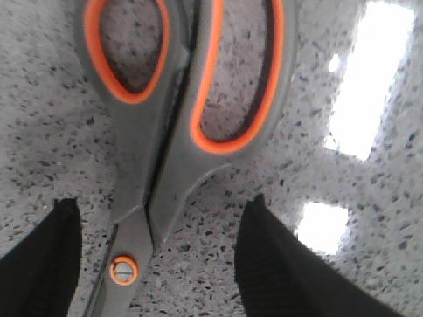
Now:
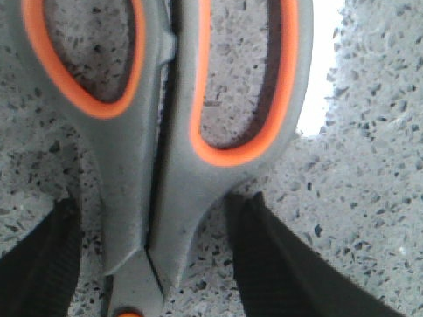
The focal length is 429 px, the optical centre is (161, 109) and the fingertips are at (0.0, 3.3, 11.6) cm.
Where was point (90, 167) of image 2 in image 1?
[114, 140]
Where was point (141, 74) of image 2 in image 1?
[160, 74]
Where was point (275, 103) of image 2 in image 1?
[259, 111]
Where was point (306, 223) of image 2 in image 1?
[275, 211]
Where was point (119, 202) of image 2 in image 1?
[130, 167]
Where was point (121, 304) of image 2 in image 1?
[120, 248]
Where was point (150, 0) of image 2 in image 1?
[176, 22]
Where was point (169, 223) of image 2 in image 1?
[165, 190]
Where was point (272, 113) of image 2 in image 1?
[255, 119]
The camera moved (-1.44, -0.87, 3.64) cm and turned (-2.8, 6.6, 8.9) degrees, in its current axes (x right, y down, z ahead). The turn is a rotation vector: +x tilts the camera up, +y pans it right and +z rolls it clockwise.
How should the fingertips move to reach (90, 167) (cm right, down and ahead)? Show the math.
In image 1: (114, 140)
Lens distortion: small
With the camera's turn undone = (114, 140) rotated by (2.8, -6.6, -8.9) degrees = (67, 130)
Shift in y = 130 − 167 = -37 px
Pixels from centre = 130 − 109 = 21 px
Depth = (focal length × move down − pixels from centre × move ahead) / shift = (429 × (-0.87) − 21 × 3.64) / (-37) = (-373.23 − 76.44) / (-37) = -449.67 / (-37) = 12.2 cm
Right of the camera = (x − centre x) × depth / focal length = (90 − 161) × 12.2 / 429 = -2.0 cm
Down from the camera = (y − centre y) × depth / focal length = (167 − 109) × 12.2 / 429 = 1.6 cm
From the fingertips = (right, down, depth) − fingertips = (-2.0, 1.6, 12.2) − (0.0, 3.3, 11.6) = (-2.0, -1.7, 0.6) cm
Between the fingers? maybe
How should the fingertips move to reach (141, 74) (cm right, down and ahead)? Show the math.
In image 1: (160, 74)
Lens distortion: small
With the camera's turn undone = (160, 74) rotated by (2.8, -6.6, -8.9) degrees = (103, 57)
Shift in x = 103 − 141 = -38 px
Pixels from centre = 103 − 161 = -58 px
Depth = (focal length × move right − pixels from centre × move ahead) / shift = (429 × (-1.44) − (-58) × 3.64) / (-38) = (-617.76 − (-211.12)) / (-38) = -406.64 / (-38) = 10.7 cm
Right of the camera = (x − centre x) × depth / focal length = (141 − 161) × 10.7 / 429 = -0.5 cm
Down from the camera = (y − centre y) × depth / focal length = (74 − 109) × 10.7 / 429 = -0.9 cm
From the fingertips = (right, down, depth) − fingertips = (-0.5, -0.9, 10.7) − (0.0, 3.3, 11.6) = (-0.5, -4.2, -0.9) cm
Between the fingers? no
